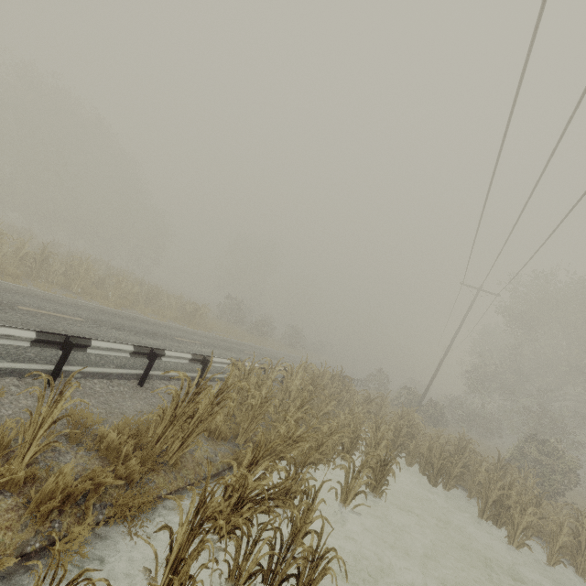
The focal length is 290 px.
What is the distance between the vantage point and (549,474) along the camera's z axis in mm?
13406

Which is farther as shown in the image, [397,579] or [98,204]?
[98,204]

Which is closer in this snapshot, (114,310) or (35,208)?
(114,310)

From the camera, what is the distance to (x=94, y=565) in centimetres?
325

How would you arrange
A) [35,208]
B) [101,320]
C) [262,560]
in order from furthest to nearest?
[35,208]
[101,320]
[262,560]

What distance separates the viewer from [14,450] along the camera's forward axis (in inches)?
146

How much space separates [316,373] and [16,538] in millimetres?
10622

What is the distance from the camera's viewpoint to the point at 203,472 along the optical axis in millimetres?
5246

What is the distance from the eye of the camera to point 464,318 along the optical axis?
77.1ft

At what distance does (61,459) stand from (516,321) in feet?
105

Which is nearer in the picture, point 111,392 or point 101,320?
point 111,392

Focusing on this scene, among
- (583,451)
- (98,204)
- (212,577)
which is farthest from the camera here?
(98,204)

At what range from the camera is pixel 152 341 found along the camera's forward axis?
10.8m

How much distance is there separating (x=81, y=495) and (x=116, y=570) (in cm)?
93

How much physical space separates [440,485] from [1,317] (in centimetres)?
1500

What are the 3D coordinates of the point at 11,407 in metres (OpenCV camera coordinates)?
(-4.28, 1.74, 4.45)

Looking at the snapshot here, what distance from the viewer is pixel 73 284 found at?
48.9ft

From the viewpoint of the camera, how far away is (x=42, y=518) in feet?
9.89
